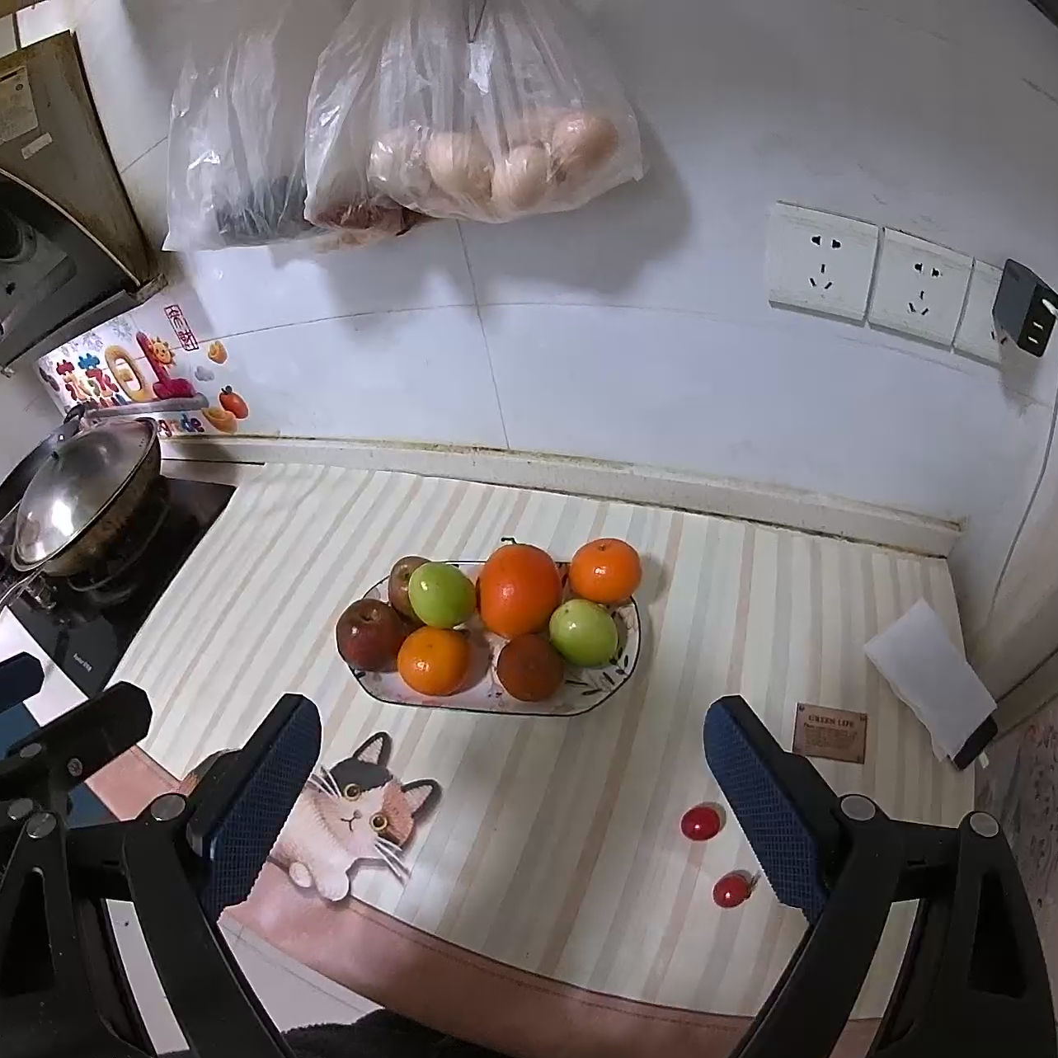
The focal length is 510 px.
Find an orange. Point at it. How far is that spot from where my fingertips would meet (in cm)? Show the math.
Where the fingertips would meet: pixel (515, 699), depth ≈ 12.9 cm
Orange: pixel (607, 566), depth ≈ 42.6 cm
Forward = object depth - fingertip depth = 42.6 - 12.9 = 29.7 cm
Right of the fingertips ≈ 8.0 cm
Down from the fingertips ≈ -3.0 cm
Total distance = sqrt(forward^2 + right^2 + down^2) = sqrt(29.7^2 + 8.0^2 + (-3.0)^2) = 30.9 cm
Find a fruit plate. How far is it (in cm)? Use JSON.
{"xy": [585, 689], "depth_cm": 42.7}
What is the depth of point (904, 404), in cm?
35.2
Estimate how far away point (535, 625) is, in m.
0.432
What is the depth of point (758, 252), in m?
0.313
